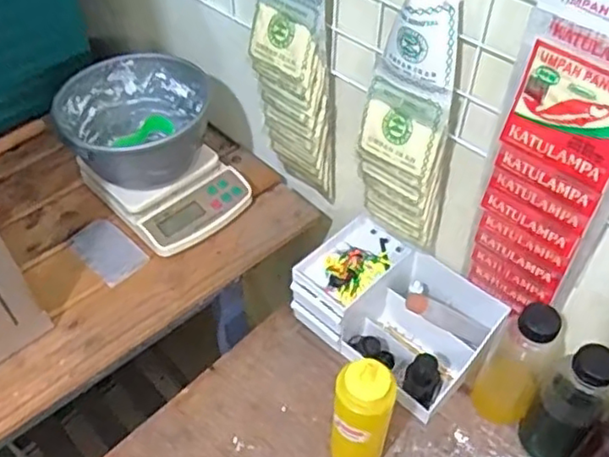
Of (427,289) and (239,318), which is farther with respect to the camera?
(239,318)

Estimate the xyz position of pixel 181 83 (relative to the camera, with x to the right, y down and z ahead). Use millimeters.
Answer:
(-170, -200, 878)

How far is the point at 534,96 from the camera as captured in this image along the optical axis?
0.533m

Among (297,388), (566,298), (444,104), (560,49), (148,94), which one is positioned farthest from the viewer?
(148,94)

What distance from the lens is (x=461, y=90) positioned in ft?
2.062

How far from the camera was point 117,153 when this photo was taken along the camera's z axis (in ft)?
2.591

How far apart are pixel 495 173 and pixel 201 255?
1.292 ft

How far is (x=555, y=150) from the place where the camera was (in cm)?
54.2

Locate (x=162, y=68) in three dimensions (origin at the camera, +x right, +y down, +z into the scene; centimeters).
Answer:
(-19.4, -21.9, 87.2)

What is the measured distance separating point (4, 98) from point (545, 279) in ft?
2.747

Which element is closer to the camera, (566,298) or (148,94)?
(566,298)

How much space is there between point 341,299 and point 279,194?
0.202m

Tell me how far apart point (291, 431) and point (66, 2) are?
72.8 cm

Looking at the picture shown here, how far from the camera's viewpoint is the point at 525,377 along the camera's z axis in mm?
724

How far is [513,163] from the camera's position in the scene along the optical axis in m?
0.584

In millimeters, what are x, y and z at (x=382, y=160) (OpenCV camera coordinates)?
(86, -75, 695)

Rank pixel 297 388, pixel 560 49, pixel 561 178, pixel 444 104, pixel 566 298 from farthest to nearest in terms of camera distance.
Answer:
pixel 297 388 > pixel 566 298 > pixel 444 104 > pixel 561 178 > pixel 560 49

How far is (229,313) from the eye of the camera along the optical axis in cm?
93.8

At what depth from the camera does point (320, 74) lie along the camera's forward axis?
0.726m

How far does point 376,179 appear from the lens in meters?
0.736

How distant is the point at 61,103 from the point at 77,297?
0.811 feet

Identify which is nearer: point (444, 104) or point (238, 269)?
point (444, 104)

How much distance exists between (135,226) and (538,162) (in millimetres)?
508
